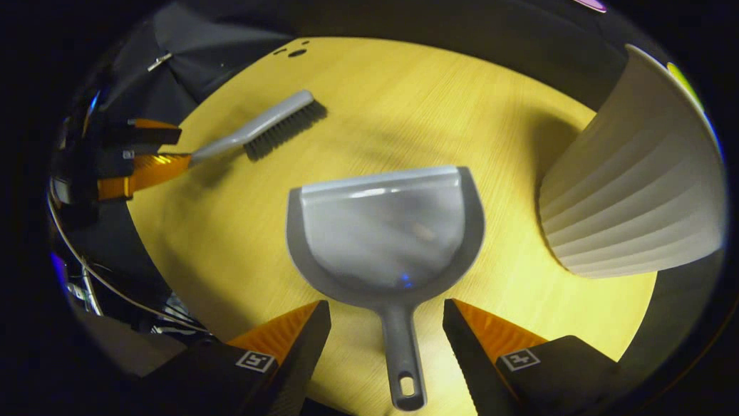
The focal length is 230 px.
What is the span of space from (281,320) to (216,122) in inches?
19.34

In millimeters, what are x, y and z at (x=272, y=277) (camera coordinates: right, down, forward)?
(-111, 88, 231)

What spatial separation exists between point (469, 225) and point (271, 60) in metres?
0.710

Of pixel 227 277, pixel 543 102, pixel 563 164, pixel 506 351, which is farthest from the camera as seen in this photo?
pixel 543 102

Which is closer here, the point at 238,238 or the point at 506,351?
the point at 506,351

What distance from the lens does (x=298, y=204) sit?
0.822 feet

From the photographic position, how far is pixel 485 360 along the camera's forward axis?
6.7 centimetres

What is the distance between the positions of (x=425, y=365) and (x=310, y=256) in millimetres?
175

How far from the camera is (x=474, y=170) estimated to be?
255mm

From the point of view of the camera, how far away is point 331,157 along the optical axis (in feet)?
0.946

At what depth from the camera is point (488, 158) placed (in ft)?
0.854

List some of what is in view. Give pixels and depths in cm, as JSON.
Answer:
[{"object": "broom", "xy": [268, 125], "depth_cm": 26.8}, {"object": "grey dustpan", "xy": [386, 229], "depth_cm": 23.6}]

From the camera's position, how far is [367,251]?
0.230 metres

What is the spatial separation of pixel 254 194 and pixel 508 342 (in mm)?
314

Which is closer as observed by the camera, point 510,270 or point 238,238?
point 510,270

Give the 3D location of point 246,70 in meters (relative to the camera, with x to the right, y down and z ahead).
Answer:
(-0.382, -0.468, 0.495)

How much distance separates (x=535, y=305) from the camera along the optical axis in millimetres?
177

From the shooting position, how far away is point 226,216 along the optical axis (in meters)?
0.273
